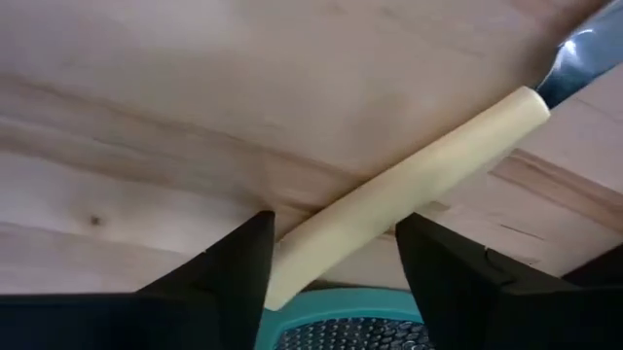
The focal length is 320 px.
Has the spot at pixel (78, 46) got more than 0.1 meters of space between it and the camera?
No.
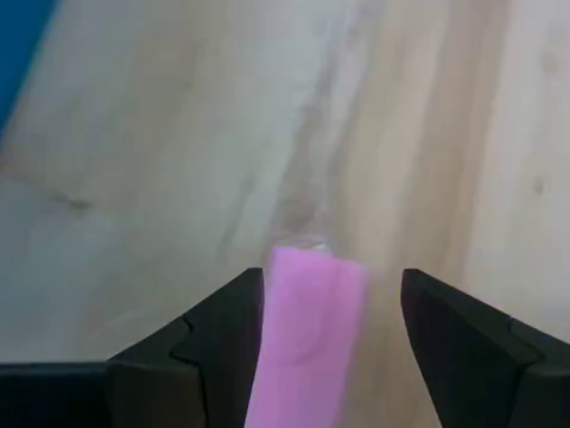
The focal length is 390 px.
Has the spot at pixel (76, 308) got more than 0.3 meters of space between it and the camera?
No.
